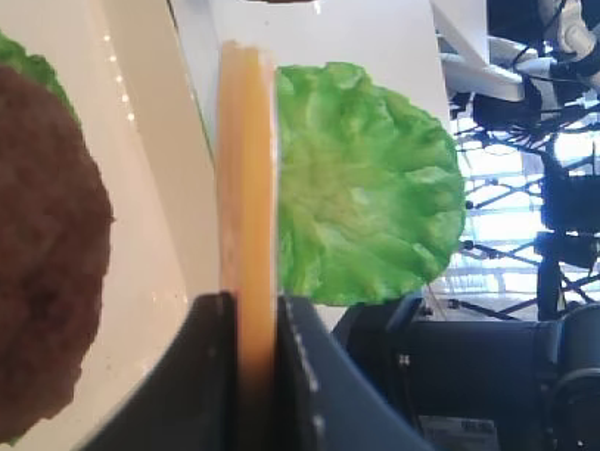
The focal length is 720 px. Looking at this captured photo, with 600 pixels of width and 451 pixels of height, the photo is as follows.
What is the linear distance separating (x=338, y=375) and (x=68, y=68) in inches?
7.55

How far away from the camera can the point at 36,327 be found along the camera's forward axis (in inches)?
6.89

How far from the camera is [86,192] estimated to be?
0.619ft

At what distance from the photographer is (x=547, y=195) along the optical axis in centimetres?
365.2

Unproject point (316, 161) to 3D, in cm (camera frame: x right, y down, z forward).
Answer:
(0.7, -2.9, 32.5)

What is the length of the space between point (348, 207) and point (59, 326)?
17.3cm

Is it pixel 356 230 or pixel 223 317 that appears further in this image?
pixel 356 230

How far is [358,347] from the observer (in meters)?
0.49

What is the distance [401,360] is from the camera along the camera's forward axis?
49.8cm

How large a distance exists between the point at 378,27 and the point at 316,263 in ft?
0.89

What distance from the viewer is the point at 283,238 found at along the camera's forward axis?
0.34m

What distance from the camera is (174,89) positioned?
27.3 cm

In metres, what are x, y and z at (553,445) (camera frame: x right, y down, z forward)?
(0.157, 0.136, 0.483)

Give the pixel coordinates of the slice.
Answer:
[246,266]

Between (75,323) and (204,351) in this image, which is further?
(75,323)

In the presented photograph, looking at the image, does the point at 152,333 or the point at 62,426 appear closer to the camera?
the point at 62,426

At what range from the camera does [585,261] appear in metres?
3.63

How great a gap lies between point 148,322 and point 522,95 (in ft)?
4.34
